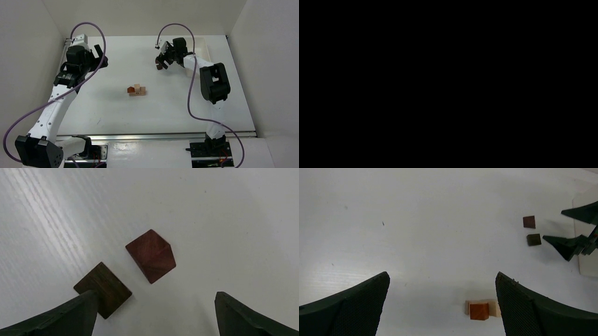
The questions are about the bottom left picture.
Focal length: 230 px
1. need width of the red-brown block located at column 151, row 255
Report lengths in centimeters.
3 cm
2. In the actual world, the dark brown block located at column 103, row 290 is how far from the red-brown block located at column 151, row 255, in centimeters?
5 cm
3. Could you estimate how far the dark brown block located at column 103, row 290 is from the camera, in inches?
7 in
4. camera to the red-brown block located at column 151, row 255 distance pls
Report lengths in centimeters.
19 cm
